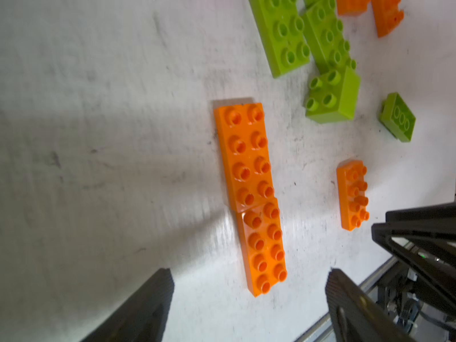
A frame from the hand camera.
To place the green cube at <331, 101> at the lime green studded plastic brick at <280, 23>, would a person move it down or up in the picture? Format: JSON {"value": "up"}
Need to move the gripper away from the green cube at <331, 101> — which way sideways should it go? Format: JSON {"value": "left"}
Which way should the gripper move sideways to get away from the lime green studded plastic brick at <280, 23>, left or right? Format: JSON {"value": "left"}
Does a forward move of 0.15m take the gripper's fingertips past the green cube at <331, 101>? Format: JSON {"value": true}
